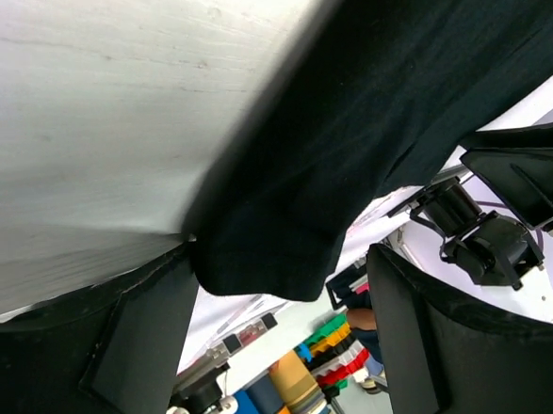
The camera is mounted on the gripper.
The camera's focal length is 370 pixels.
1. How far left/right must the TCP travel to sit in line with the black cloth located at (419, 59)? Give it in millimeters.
Approximately 41mm right.
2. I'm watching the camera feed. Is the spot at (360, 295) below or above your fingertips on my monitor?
The spot at (360, 295) appears below the fingertips in the picture.
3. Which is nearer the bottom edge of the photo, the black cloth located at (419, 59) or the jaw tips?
The jaw tips are closer to the bottom edge than the black cloth located at (419, 59).
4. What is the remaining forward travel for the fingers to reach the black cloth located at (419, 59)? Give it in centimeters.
Around 1.9cm to go.
